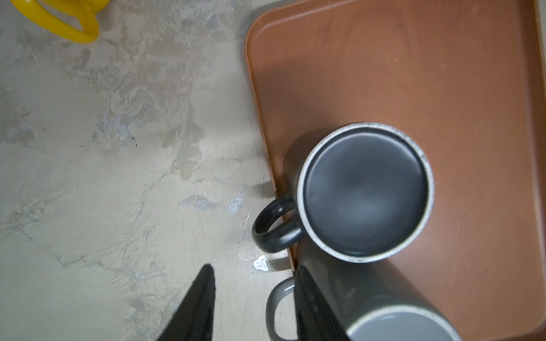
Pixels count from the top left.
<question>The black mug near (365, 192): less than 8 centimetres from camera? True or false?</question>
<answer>False</answer>
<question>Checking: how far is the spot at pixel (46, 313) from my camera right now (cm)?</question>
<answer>24.4 centimetres</answer>
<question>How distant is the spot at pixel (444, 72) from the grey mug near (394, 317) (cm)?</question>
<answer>21.5 centimetres</answer>
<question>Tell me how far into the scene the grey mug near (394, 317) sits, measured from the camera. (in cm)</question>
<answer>12.1 centimetres</answer>
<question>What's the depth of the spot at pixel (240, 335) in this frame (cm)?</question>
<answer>25.2 centimetres</answer>
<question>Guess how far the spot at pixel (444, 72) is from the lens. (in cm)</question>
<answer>21.1 centimetres</answer>
